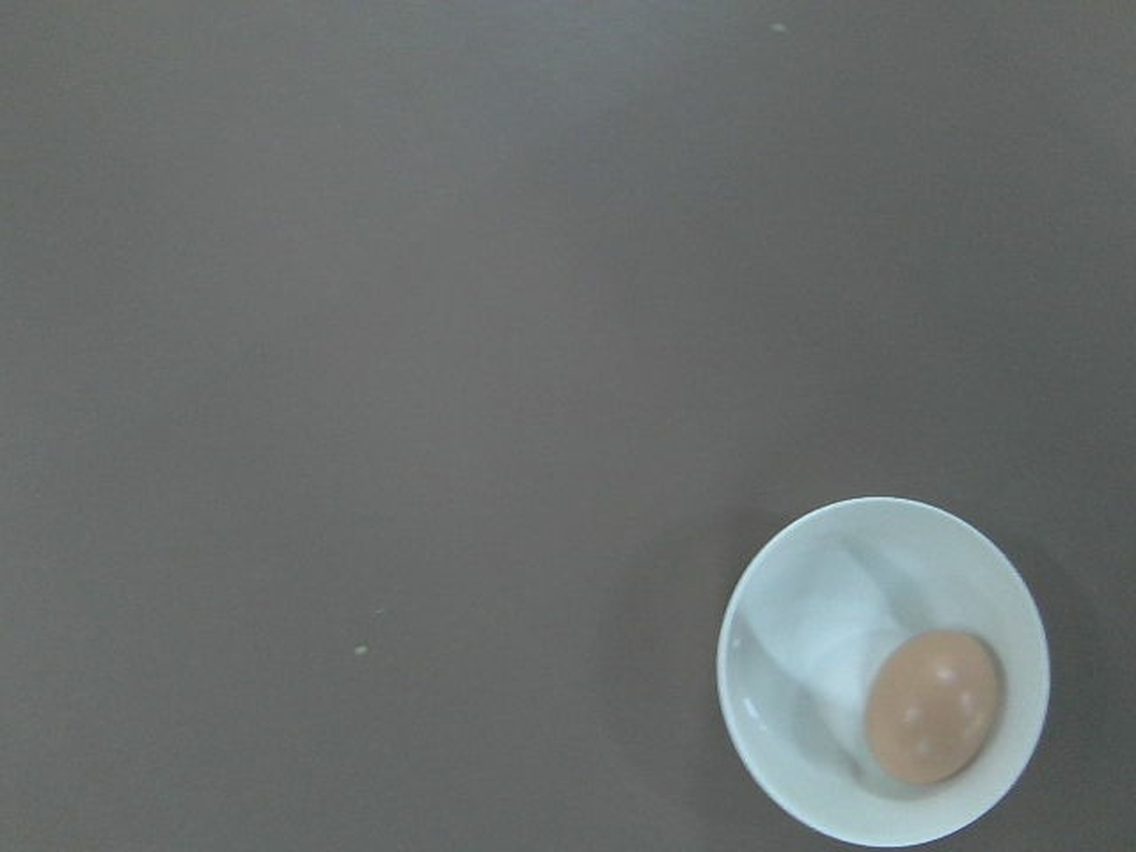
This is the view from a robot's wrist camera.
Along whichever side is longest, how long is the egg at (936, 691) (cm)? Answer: around 5.9 centimetres
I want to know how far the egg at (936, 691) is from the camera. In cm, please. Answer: Approximately 30.4 centimetres.
